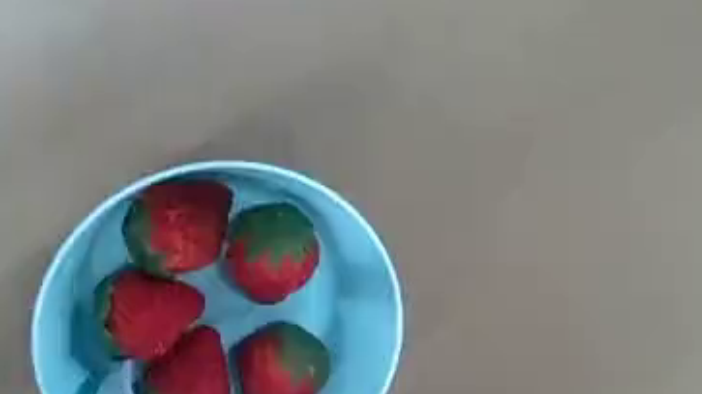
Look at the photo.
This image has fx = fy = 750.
check: width of the strawberry @ (x=175, y=225) < 8 cm?
Yes.
The strawberry @ (x=175, y=225) — depth? Round it. Reply in plain English.
24 cm, roughly.
